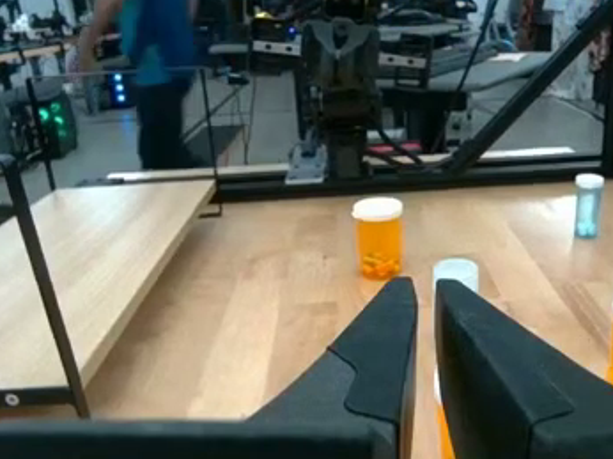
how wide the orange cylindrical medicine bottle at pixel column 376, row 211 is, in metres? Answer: To fit around the orange cylindrical medicine bottle at pixel column 376, row 211, the fingers should spread 0.039 m.
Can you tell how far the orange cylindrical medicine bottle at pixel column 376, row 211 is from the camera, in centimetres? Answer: From the viewpoint of this photo, the orange cylindrical medicine bottle at pixel column 376, row 211 is 50.7 cm away.
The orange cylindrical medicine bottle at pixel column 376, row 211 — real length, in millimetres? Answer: From one end to the other, the orange cylindrical medicine bottle at pixel column 376, row 211 is roughly 74 mm.
